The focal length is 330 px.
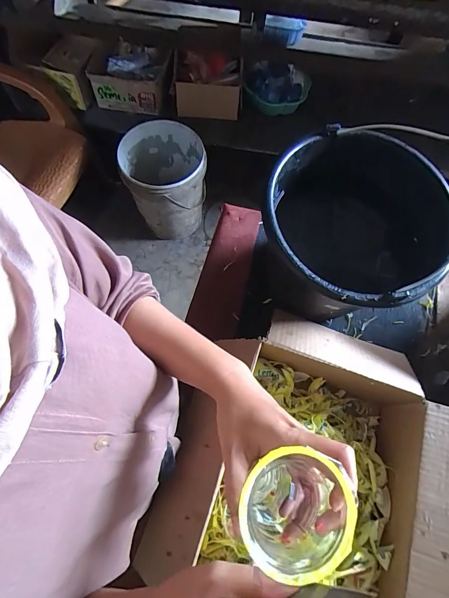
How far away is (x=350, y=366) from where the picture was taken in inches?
18.91

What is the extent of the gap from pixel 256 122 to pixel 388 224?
2.843 ft

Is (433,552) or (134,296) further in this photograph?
(433,552)

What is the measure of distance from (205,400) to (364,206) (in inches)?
17.59

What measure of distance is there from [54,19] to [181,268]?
0.910m

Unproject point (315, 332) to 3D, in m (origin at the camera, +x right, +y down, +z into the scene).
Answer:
(0.149, 0.054, 0.543)

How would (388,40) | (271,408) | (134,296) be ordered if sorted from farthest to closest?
(388,40) → (134,296) → (271,408)

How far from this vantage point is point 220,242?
687mm

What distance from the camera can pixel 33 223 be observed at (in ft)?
0.795

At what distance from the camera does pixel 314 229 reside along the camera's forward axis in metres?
0.685

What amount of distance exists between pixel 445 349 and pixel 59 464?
2.151ft

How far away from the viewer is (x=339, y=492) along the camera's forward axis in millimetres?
219

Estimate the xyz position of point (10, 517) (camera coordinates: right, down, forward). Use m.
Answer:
(-0.127, 0.129, 0.197)

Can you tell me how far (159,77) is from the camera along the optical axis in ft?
3.808

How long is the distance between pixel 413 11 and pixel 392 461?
1084 mm

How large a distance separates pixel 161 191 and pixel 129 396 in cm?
96.0

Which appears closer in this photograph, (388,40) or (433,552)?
(433,552)

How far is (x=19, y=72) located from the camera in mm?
1161

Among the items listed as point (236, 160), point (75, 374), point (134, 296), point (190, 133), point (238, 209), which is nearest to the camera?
point (75, 374)

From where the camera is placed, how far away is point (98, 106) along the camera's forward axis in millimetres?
1265

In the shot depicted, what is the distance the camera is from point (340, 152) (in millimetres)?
537

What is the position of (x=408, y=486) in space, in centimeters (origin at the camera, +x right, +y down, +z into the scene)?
(28.2, 28.8, 51.1)

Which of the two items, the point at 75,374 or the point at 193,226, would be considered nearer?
the point at 75,374
